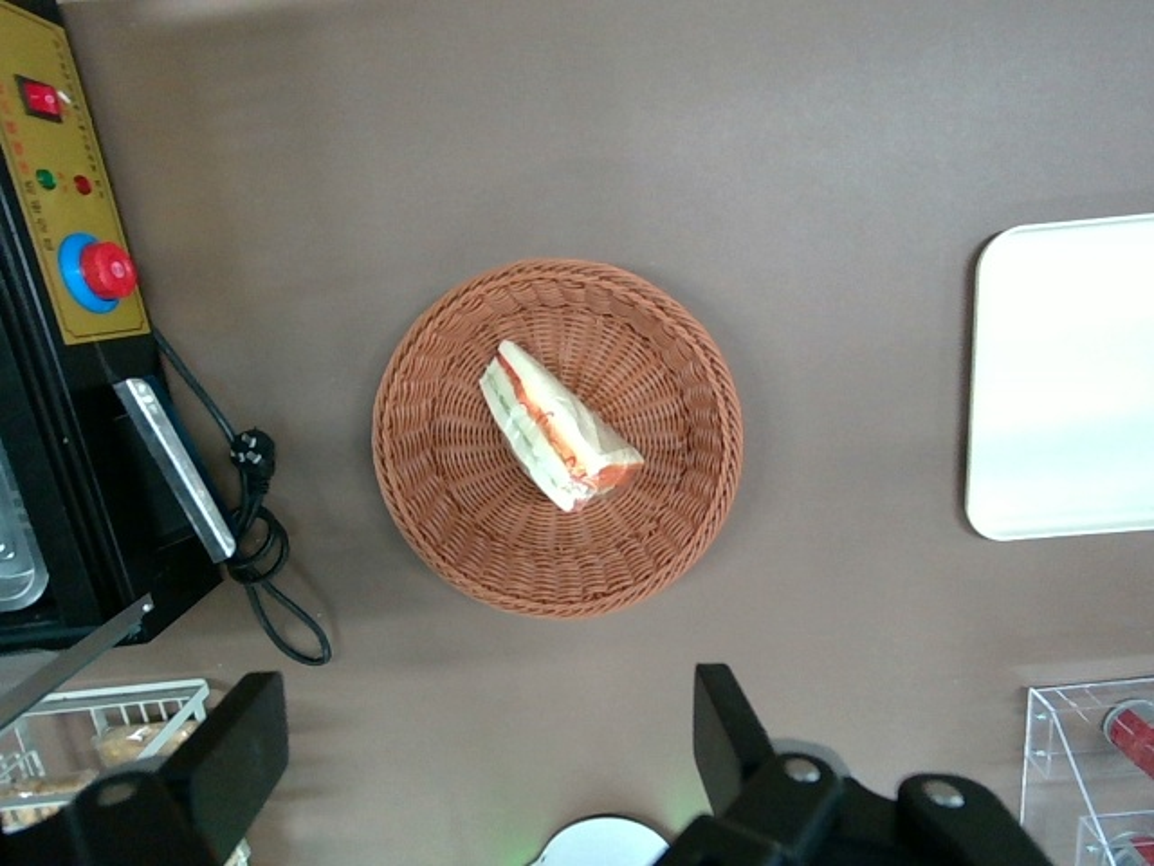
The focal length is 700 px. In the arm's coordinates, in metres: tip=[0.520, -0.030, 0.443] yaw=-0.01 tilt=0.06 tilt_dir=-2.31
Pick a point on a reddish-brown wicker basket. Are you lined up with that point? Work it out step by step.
Reddish-brown wicker basket: at (610, 334)
Going straight down, the gripper lands at: (584, 405)
Error right in the picture ≈ 0.020 m
Error up in the picture ≈ 0.050 m
Picture right, in the arm's axes = (cos(yaw), sin(yaw)) = (cos(-0.01), sin(-0.01)) = (1.000, -0.010)
Picture up, in the arm's axes = (-sin(yaw), cos(yaw)) = (0.010, 1.000)
Move = error right × picture right + error up × picture up = 0.020 × (1.000, -0.010) + 0.050 × (0.010, 1.000) = (0.021, 0.050) m
Goal = tip + move = (0.520, -0.030) + (0.021, 0.050) = (0.541, 0.020) m
Distance to move = √(0.021² + 0.050²) = 0.054 m
Lined up (within 0.02 m)? 0.054 ≥ 0.02, so no
